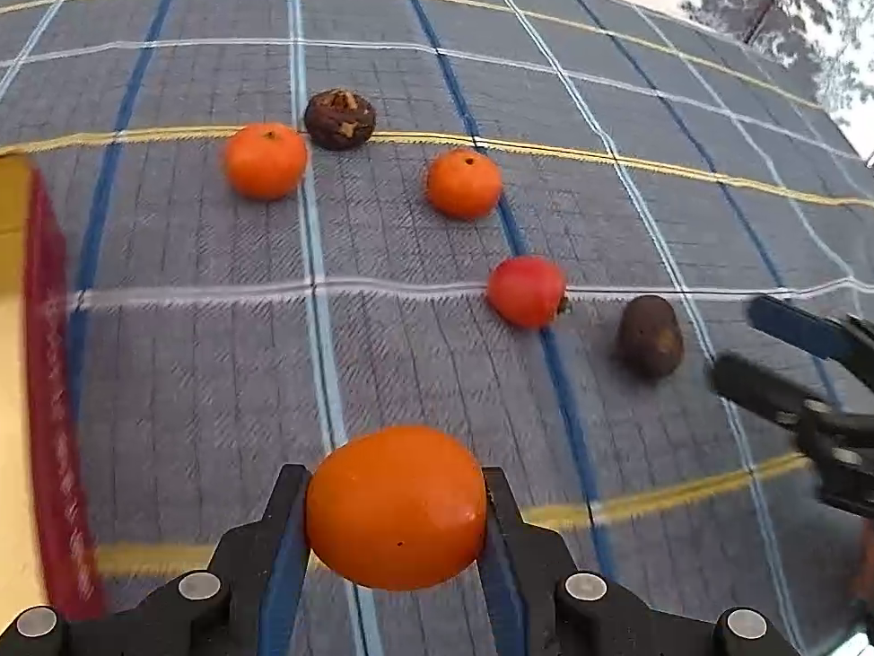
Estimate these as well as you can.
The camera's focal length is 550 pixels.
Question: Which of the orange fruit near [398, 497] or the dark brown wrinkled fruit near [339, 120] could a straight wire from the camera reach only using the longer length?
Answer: The dark brown wrinkled fruit

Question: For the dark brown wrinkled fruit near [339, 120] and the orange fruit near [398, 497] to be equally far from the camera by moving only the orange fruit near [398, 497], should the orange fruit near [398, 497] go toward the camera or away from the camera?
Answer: Away from the camera

